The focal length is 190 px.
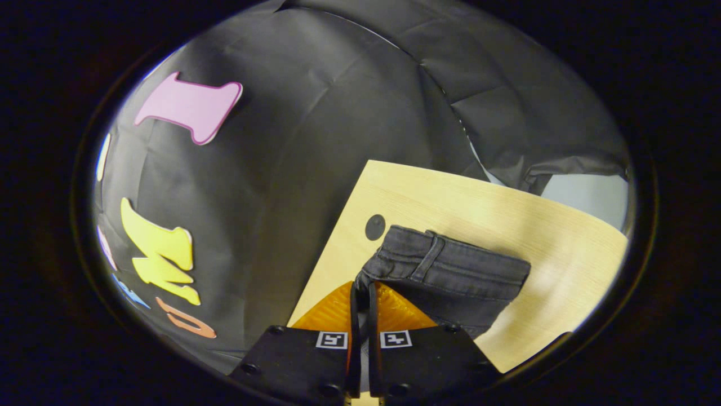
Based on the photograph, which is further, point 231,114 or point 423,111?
point 423,111

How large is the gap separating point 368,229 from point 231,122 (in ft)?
1.260

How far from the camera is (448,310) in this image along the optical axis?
0.117m

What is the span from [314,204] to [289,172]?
0.108m

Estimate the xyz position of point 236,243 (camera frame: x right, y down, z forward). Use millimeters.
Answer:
(-289, 94, 337)

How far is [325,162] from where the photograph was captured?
1.328 feet

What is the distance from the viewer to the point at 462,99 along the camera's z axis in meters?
0.445

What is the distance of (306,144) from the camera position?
14.36 inches

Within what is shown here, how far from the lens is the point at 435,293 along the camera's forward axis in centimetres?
12.3

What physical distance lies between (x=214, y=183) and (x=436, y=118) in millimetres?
635

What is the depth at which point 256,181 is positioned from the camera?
32.7 cm

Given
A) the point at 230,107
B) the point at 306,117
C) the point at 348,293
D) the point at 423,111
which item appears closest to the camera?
the point at 348,293

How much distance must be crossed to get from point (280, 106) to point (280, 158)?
13.3 cm

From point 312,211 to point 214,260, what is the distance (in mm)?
299

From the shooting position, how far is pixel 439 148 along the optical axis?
52.7cm

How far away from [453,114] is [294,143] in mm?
563

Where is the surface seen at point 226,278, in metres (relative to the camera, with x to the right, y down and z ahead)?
(-0.355, 0.211, 0.338)

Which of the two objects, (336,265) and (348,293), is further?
(336,265)

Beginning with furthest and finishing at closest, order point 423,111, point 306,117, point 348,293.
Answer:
1. point 423,111
2. point 306,117
3. point 348,293

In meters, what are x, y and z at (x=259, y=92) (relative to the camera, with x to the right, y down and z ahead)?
(-0.214, -0.274, 0.257)

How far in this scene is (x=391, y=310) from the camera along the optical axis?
3.31 inches

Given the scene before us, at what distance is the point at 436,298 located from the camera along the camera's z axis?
4.84 inches

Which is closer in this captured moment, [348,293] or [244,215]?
[348,293]
